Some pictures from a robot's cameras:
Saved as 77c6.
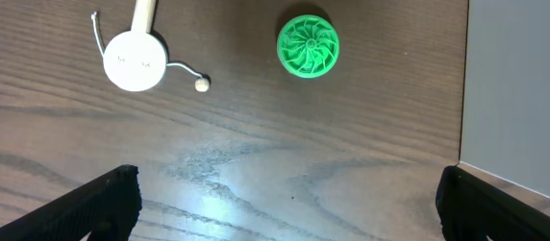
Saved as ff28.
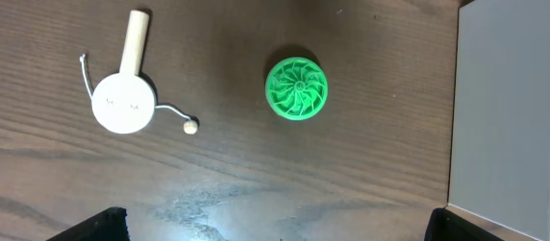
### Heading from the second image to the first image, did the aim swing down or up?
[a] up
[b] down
[b]

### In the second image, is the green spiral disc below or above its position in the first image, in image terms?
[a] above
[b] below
[b]

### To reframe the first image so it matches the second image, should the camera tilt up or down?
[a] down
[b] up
[b]

